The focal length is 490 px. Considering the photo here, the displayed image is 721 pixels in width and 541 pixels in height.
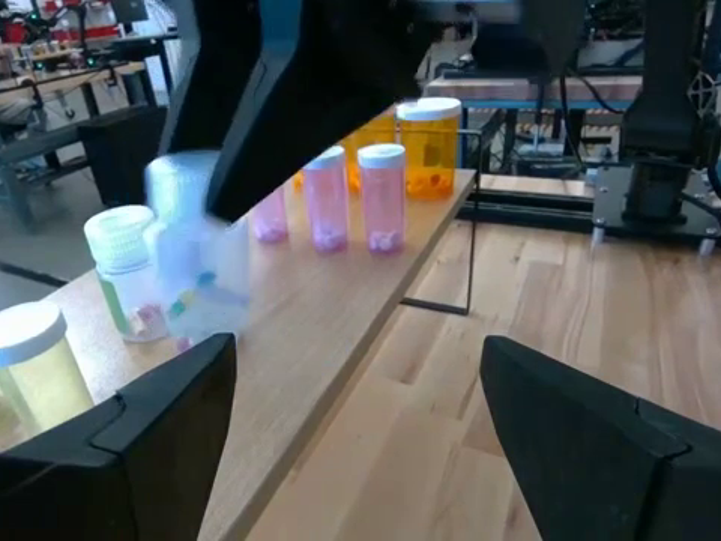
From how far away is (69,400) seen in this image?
16.0 centimetres

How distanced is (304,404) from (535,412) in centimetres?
12.0

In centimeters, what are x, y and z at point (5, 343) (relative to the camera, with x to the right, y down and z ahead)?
(-10.6, 2.2, 13.7)

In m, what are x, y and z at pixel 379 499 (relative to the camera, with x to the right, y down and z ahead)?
(0.012, 0.148, 0.314)

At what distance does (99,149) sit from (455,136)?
3.303m

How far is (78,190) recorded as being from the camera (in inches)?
143.09

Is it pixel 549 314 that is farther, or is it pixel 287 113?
pixel 549 314

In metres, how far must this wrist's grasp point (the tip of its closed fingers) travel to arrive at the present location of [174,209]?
0.087

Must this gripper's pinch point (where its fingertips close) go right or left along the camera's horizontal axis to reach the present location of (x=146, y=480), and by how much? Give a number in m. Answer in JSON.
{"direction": "left", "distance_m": 0.029}

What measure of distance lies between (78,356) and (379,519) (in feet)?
0.662

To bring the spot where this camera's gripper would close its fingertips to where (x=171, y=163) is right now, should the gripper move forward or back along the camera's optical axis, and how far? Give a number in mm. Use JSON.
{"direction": "forward", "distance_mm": 43}

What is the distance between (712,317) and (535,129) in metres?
2.685

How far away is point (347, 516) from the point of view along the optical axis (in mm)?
305

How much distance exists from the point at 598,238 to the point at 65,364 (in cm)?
58.8

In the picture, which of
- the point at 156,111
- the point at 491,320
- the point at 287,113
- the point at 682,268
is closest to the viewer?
the point at 287,113

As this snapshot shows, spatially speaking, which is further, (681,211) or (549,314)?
(681,211)

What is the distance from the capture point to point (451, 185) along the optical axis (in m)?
0.379

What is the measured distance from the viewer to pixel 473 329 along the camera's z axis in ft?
1.531

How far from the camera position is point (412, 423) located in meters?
0.369

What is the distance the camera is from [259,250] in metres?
0.314

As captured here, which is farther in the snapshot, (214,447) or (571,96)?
(571,96)

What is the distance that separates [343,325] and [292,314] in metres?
0.029

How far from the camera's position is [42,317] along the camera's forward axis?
0.147 metres

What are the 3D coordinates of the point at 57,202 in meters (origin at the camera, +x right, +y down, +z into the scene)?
(-2.248, -0.509, 3.442)

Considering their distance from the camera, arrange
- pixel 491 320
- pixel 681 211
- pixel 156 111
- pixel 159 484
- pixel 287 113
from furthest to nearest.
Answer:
pixel 156 111 > pixel 681 211 > pixel 491 320 > pixel 287 113 > pixel 159 484

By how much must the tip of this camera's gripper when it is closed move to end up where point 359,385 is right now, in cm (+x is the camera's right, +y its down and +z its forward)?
(-0.3, 7.6, 29.8)

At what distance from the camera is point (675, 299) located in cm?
48.9
